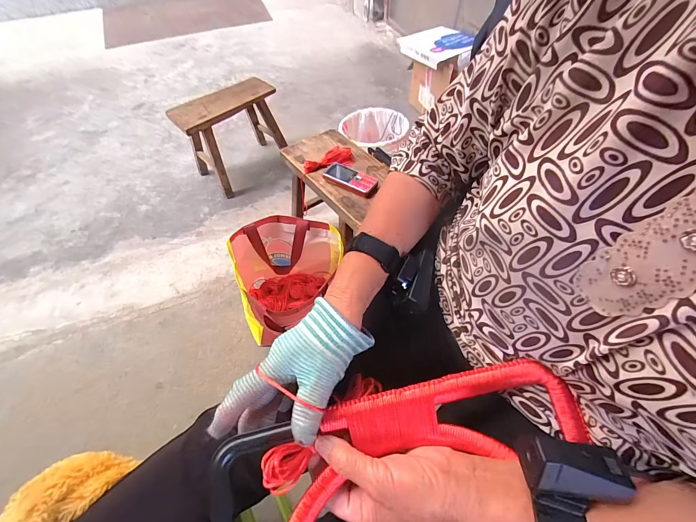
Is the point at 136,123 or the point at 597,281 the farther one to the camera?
the point at 136,123

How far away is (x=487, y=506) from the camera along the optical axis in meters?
0.233

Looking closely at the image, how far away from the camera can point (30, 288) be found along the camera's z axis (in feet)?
3.167

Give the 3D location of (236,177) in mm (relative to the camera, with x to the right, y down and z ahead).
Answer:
(-449, -338, 1257)

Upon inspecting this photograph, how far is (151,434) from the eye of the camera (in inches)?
27.77

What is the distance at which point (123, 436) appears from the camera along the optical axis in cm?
70.5

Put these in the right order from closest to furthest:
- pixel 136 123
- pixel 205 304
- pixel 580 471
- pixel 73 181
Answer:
1. pixel 580 471
2. pixel 205 304
3. pixel 73 181
4. pixel 136 123

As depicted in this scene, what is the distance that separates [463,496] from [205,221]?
3.598ft

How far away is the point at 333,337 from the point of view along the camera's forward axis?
0.907ft

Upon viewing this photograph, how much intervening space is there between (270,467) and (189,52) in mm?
2070

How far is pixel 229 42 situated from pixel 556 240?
2.012 metres

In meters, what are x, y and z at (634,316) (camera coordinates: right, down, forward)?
(0.179, 0.035, 0.196)

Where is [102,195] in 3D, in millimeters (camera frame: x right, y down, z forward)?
(-935, -251, 1189)

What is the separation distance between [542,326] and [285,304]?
25.49 inches

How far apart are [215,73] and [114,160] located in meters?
0.687

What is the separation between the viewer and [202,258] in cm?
100.1

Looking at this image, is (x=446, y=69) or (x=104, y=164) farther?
(x=104, y=164)

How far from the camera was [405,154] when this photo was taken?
1.184ft

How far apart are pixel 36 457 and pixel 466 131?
103.2cm

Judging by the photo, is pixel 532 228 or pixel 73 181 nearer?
pixel 532 228

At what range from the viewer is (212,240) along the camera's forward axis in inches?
41.34

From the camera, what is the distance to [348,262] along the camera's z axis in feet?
1.063

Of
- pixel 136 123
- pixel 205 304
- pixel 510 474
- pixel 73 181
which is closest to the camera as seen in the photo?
pixel 510 474
